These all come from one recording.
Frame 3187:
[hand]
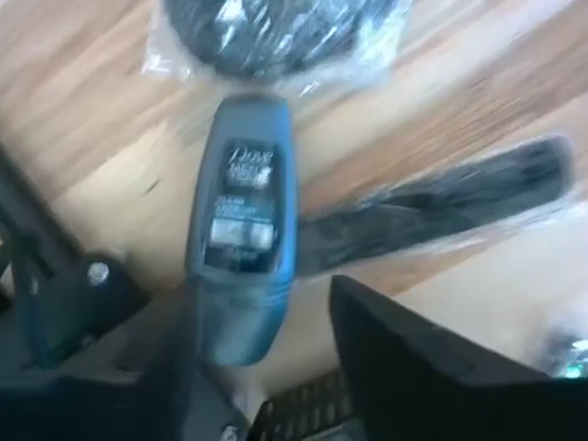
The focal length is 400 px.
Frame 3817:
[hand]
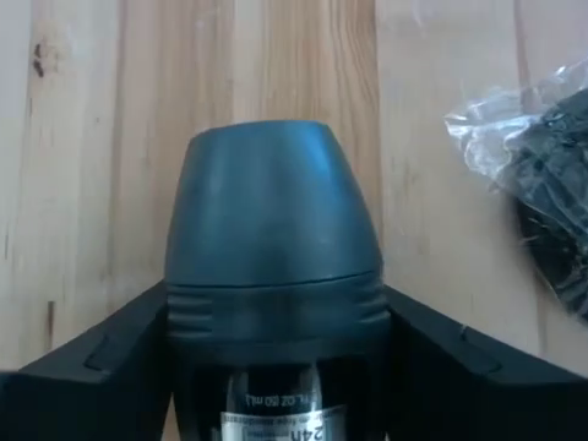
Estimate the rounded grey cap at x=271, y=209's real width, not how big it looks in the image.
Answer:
approx. 4.0 cm
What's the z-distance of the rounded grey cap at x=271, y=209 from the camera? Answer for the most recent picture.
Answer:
approx. 7.5 cm
